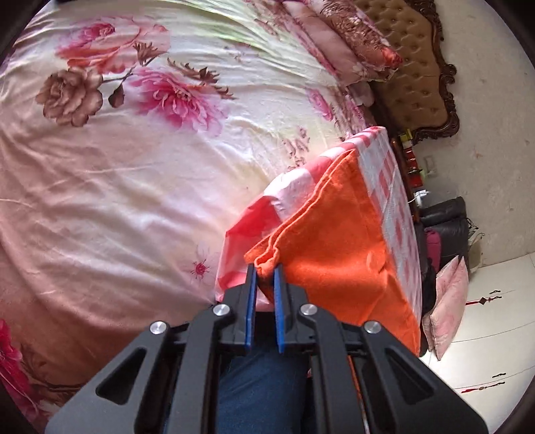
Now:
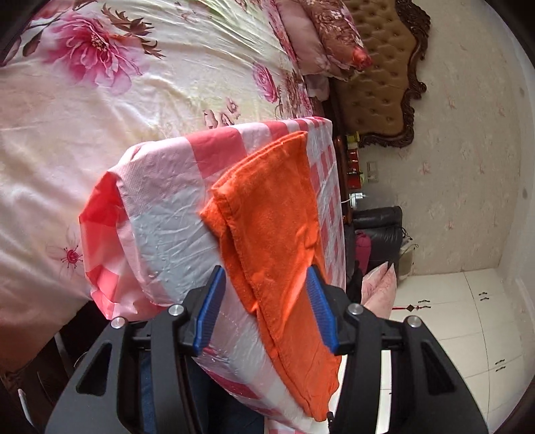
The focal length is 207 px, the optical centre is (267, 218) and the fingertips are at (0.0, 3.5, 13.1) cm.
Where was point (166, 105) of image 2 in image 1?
[253, 140]
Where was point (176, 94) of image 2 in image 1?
[258, 130]
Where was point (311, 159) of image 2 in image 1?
[377, 169]
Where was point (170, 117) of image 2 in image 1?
[259, 150]
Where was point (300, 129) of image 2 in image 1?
[364, 145]
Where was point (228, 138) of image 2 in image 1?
[328, 164]
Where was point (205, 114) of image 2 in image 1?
[284, 143]
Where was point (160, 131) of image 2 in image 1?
[256, 162]
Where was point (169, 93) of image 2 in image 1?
[252, 130]
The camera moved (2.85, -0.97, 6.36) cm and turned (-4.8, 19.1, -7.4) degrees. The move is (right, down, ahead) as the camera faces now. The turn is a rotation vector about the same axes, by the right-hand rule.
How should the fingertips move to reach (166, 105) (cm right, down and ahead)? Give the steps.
In image 1: (253, 140)
Lens distortion: too large to triangulate
Estimated depth: about 21.4 cm
Right of the camera: about -13.1 cm
Down from the camera: about -14.6 cm
Offset = (right, down, depth) - fingertips = (-13.1, -14.6, 21.4) - (0.0, 3.5, 13.1) = (-13.1, -18.1, 8.3) cm
Between the fingers? no
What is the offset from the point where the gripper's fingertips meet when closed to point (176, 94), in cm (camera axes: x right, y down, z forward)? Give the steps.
In image 1: (258, 130)
Lens distortion: too large to triangulate
Estimated depth: about 22.6 cm
Right of the camera: about -12.5 cm
Down from the camera: about -17.0 cm
Offset = (right, down, depth) - fingertips = (-12.5, -17.0, 22.6) - (0.0, 3.5, 13.1) = (-12.5, -20.5, 9.5) cm
Between the fingers? no
